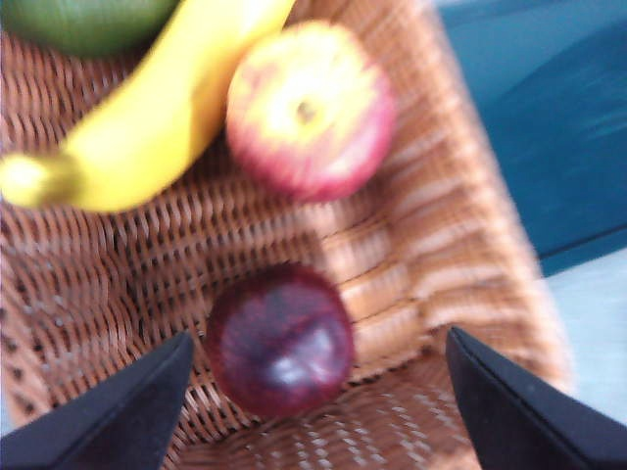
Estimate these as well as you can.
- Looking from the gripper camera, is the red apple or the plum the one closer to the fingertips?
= plum
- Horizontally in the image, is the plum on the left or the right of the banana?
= right
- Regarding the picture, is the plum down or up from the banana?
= down
